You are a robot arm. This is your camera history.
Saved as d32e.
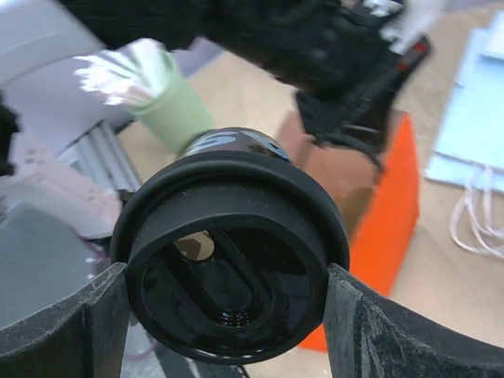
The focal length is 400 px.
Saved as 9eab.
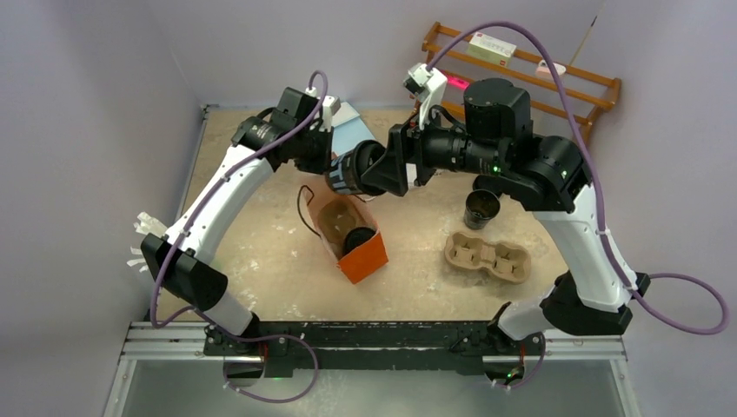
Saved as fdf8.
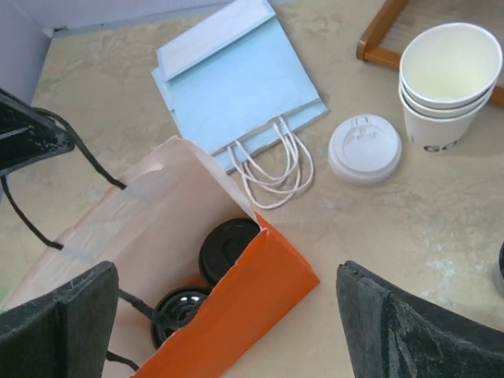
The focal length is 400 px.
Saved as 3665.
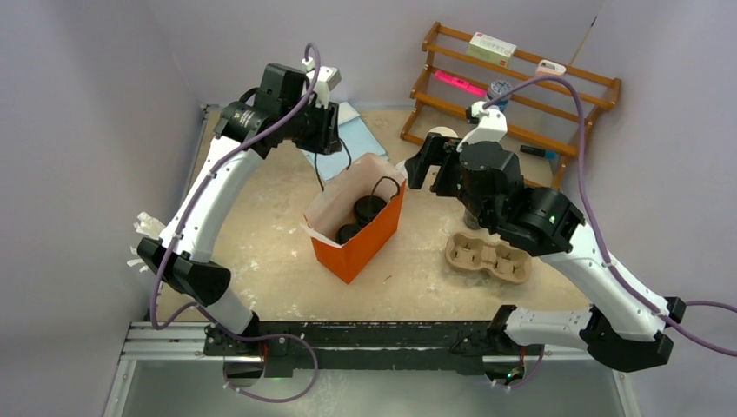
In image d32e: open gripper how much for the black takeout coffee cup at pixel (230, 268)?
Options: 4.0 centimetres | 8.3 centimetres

8.3 centimetres

